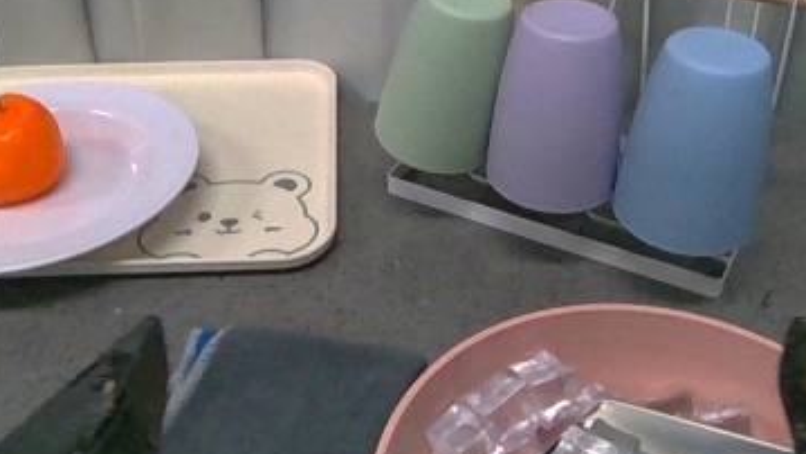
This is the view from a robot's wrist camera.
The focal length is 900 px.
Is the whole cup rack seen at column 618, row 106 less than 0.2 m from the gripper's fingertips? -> No
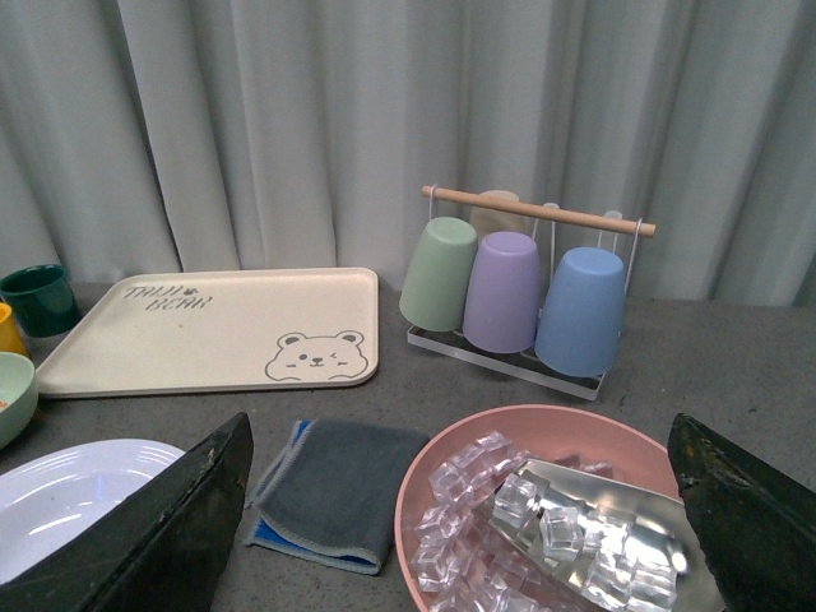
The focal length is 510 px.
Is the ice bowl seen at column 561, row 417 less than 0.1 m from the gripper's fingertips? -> No
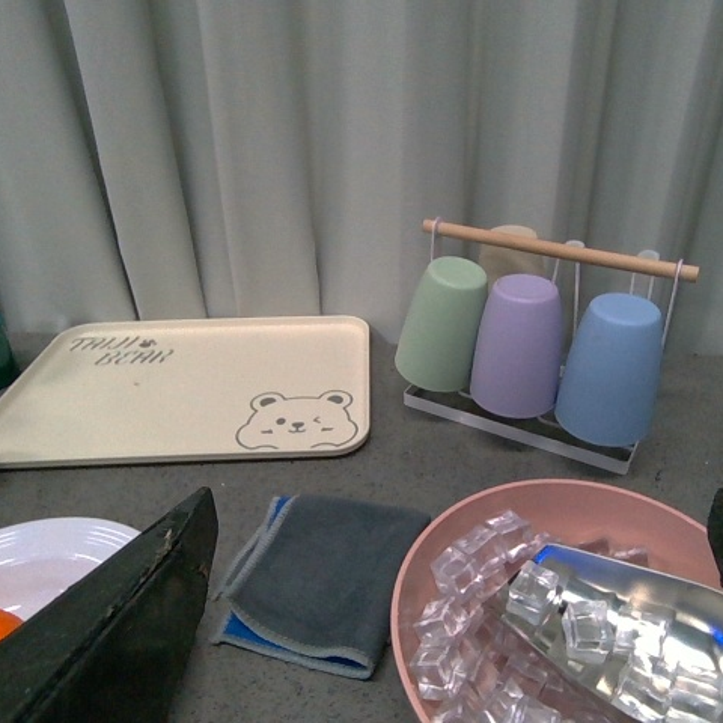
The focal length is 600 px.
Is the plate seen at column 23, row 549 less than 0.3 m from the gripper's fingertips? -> No
